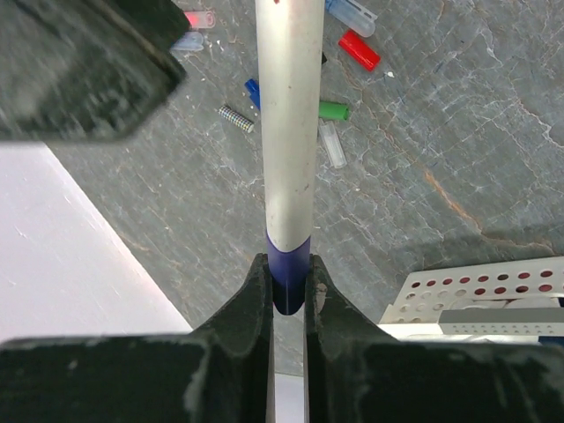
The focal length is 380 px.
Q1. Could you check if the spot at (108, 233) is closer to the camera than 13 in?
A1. no

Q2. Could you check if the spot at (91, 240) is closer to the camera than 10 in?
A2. no

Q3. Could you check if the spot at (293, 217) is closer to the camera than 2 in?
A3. no

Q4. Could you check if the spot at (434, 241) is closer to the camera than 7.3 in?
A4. no

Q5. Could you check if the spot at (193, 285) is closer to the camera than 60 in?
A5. yes

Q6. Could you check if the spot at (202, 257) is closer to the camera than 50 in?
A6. yes

